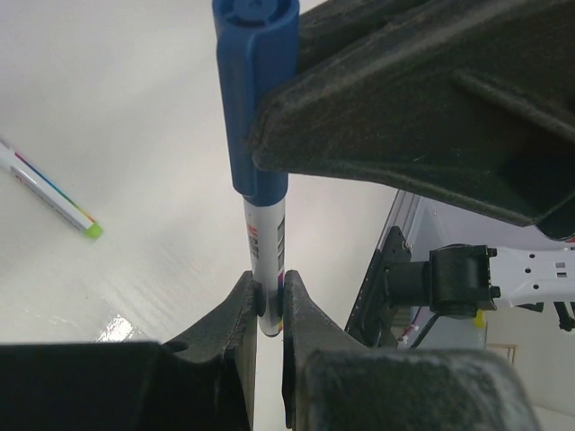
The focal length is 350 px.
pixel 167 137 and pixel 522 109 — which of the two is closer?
pixel 522 109

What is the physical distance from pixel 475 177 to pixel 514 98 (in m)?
0.021

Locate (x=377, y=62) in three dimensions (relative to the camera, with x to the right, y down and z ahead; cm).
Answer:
(1.3, -2.4, 5.3)

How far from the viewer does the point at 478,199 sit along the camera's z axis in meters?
0.080

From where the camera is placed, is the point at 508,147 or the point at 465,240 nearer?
the point at 508,147

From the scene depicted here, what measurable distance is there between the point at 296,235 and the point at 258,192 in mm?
307

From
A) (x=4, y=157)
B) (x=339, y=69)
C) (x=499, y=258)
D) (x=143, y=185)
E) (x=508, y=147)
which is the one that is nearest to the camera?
(x=339, y=69)

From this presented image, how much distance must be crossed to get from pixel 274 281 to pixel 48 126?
184 millimetres

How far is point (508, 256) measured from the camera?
40.0 centimetres

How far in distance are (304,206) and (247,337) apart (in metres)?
0.305

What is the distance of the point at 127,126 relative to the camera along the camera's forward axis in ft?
0.806

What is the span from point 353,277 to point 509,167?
391 mm

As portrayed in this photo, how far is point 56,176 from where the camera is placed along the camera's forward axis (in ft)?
0.679

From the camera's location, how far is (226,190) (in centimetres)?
31.0

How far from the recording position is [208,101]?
30.7 cm

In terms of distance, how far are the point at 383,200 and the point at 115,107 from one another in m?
0.423

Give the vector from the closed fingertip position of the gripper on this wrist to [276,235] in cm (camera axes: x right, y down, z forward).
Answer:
(0.4, -2.0, -5.6)

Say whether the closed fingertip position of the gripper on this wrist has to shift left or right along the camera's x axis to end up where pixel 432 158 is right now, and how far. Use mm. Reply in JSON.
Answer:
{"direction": "right", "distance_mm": 38}

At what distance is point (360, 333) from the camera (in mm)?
444

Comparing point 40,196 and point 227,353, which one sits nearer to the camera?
point 227,353

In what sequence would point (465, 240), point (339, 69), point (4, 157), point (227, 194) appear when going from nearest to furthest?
point (339, 69) → point (4, 157) → point (227, 194) → point (465, 240)

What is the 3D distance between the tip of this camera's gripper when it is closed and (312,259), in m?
0.250

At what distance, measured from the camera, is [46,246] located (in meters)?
0.199

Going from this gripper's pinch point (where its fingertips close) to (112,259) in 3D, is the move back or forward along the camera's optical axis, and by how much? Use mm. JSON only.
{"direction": "forward", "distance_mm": 78}

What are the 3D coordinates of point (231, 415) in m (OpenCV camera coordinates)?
(-0.012, 0.040, 0.070)

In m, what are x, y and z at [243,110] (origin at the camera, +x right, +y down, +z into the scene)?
(-0.008, -0.017, 0.054)

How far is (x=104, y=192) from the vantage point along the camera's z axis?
228 mm
